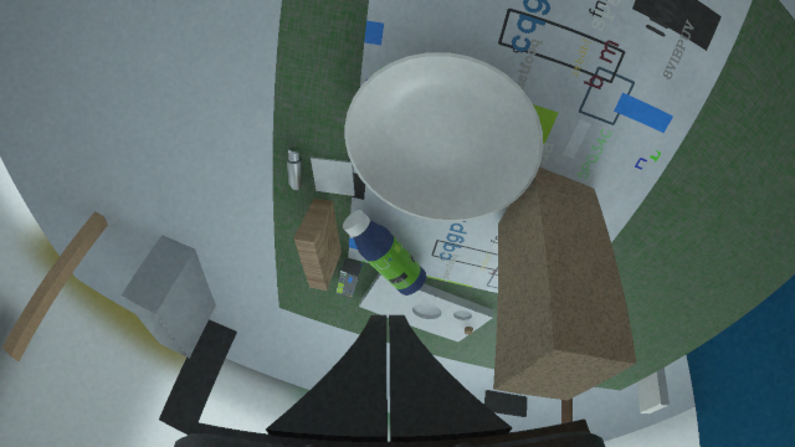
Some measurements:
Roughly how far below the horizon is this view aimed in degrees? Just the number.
43
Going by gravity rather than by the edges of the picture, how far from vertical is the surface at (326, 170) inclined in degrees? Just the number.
90
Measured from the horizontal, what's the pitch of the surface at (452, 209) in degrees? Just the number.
49
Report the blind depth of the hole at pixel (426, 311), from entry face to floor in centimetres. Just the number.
0.7
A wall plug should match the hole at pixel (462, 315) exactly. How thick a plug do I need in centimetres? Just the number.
2.9
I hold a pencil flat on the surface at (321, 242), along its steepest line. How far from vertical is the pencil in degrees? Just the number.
0
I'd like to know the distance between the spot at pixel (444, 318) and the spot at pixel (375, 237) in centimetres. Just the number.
21.3
